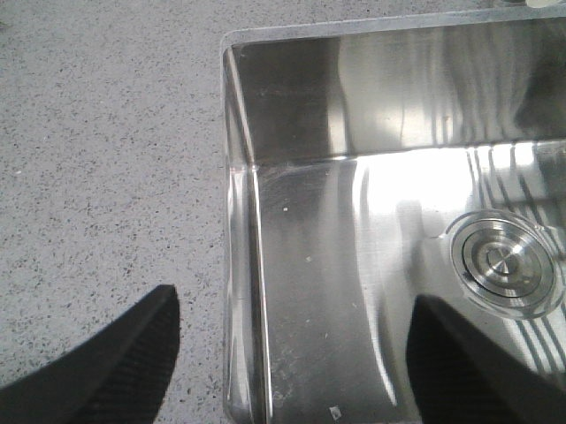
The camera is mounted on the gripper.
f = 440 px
the drain at x=501, y=261_width - 11.0 cm.
